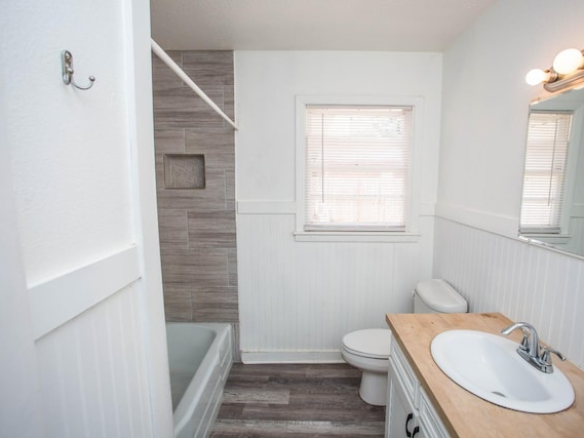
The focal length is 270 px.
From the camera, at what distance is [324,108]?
210 centimetres

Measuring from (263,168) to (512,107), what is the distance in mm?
1584

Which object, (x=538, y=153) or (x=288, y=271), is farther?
(x=288, y=271)

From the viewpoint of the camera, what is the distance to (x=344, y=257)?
2171mm

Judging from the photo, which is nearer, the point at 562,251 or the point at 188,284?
the point at 562,251

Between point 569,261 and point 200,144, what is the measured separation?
7.34ft

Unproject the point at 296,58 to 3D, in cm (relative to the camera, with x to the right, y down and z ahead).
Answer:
(4, -121, 203)

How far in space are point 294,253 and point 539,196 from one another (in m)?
1.56

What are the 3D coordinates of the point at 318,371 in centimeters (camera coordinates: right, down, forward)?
(22, 123, 214)

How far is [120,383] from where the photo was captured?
29.5 inches

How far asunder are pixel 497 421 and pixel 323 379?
154 centimetres

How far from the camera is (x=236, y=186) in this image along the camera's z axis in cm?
217

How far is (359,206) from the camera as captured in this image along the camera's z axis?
2167mm

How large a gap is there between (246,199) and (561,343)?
1953mm

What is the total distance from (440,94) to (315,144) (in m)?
1.02

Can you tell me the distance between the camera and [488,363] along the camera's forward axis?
3.48 ft

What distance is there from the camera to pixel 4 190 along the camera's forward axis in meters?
0.44

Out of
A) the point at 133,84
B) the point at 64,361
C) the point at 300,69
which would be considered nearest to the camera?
the point at 64,361

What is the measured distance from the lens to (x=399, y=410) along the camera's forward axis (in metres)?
1.17

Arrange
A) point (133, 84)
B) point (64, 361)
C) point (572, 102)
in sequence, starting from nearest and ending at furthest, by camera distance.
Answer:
1. point (64, 361)
2. point (133, 84)
3. point (572, 102)

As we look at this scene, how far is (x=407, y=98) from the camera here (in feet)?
6.59

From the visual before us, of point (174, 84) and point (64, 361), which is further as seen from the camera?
point (174, 84)

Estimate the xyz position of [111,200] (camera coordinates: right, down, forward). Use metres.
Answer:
(-0.46, -0.05, 0.72)
